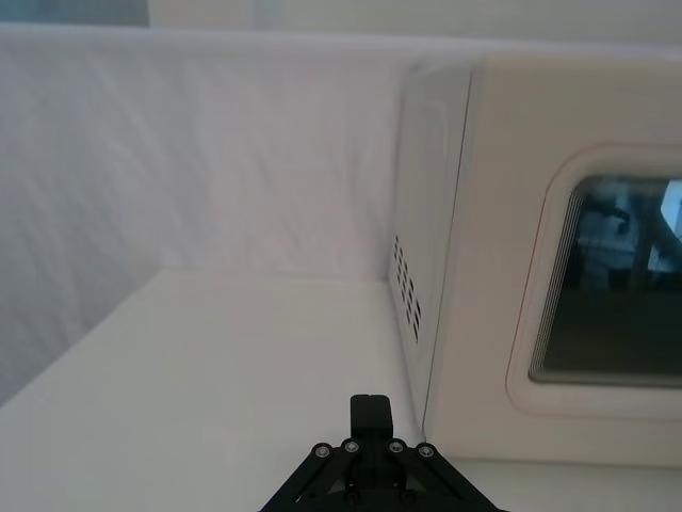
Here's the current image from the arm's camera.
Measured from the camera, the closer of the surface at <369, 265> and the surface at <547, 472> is the surface at <547, 472>.
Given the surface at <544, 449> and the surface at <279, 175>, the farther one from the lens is the surface at <279, 175>.
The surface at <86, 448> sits 28.5 centimeters from the camera.
